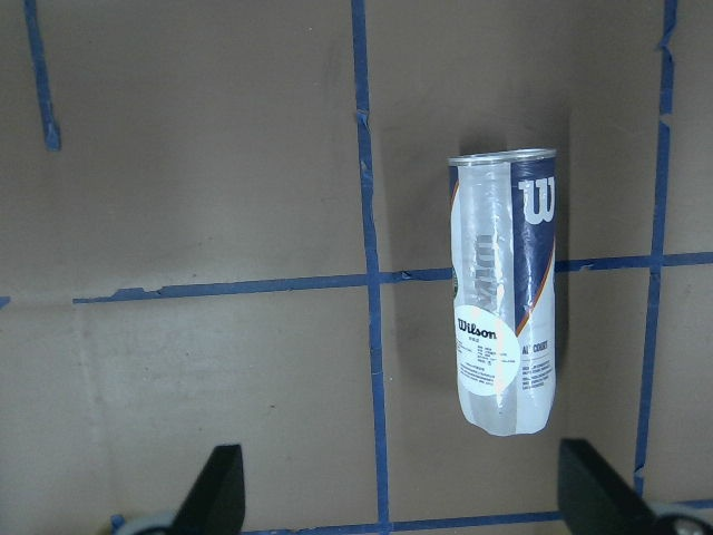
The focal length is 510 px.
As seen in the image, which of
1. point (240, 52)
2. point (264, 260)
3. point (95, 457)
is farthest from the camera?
point (95, 457)

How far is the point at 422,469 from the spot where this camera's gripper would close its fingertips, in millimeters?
335

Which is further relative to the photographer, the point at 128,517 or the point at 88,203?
the point at 128,517

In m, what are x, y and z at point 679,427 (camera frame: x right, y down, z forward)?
(0.285, 0.147, 0.462)

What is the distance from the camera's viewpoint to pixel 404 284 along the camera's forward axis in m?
0.429

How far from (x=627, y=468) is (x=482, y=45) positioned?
0.393 metres

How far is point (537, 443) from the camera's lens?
18.22 inches

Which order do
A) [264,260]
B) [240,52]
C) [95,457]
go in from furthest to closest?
1. [95,457]
2. [264,260]
3. [240,52]

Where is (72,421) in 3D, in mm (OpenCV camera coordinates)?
(-254, 138, 450)

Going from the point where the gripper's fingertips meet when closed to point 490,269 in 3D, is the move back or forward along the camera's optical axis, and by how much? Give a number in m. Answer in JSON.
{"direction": "forward", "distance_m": 0.199}

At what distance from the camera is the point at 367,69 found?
1.287 ft

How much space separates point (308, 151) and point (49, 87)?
0.661 ft

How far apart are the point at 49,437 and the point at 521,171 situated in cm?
45.2

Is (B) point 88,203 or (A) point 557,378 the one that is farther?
(A) point 557,378

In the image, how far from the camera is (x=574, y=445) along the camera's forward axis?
0.456 ft

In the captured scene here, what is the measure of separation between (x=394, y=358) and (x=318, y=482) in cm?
13.7

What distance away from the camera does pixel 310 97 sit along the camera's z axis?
1.298 feet

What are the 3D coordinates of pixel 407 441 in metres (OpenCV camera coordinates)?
(0.039, 0.159, 0.460)

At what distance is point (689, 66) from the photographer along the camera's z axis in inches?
15.58

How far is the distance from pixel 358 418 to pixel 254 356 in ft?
0.349

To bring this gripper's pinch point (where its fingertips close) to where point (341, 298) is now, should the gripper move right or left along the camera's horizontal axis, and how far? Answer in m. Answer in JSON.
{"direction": "left", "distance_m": 0.029}

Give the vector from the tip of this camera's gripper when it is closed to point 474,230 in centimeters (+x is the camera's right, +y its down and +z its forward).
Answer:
(6.6, -8.4, 19.9)

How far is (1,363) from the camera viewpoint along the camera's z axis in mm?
437

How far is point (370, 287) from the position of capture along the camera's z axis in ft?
1.407

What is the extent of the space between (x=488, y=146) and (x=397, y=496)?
320 mm

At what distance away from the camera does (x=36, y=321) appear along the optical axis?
430 mm

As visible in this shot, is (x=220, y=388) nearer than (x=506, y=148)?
No
